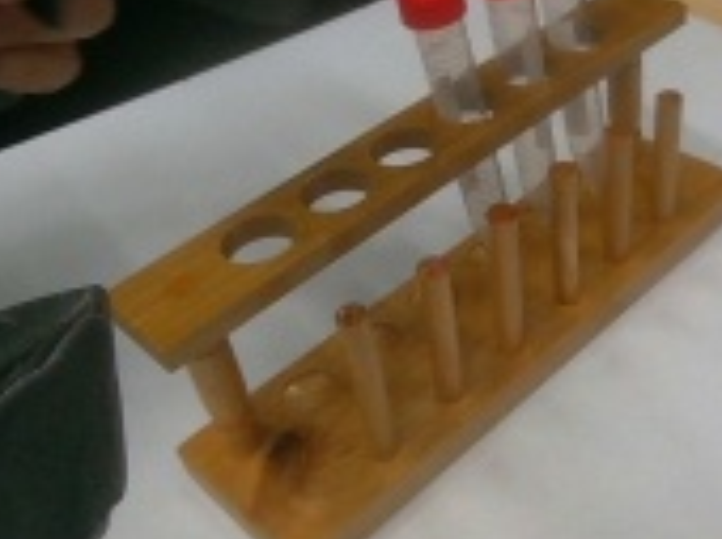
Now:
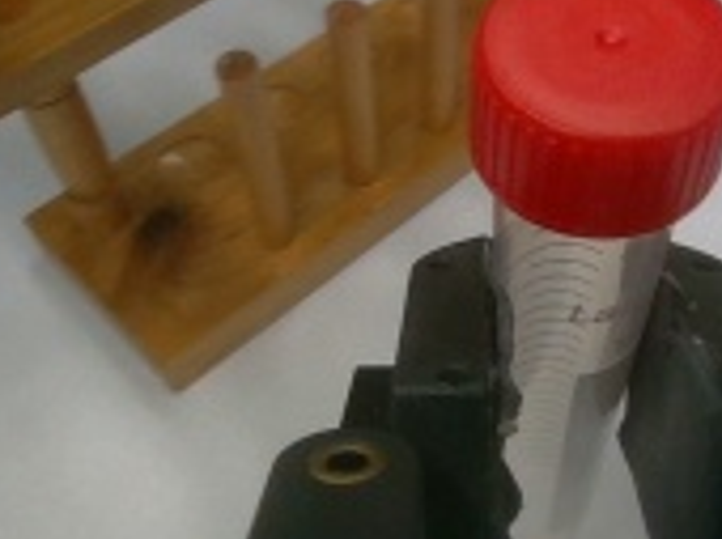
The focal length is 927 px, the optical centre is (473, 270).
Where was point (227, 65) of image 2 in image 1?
[343, 316]
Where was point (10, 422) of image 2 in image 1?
out of view
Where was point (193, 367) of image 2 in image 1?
out of view
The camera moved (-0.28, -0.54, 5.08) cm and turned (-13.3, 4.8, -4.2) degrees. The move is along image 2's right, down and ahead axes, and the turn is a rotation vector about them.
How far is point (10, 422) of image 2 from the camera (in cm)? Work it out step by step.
In image 1: out of view, so can't triangulate
Depth ≈ 23.0 cm
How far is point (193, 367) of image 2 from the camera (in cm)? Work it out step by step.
In image 1: out of view, so can't triangulate
Depth ≈ 23.2 cm
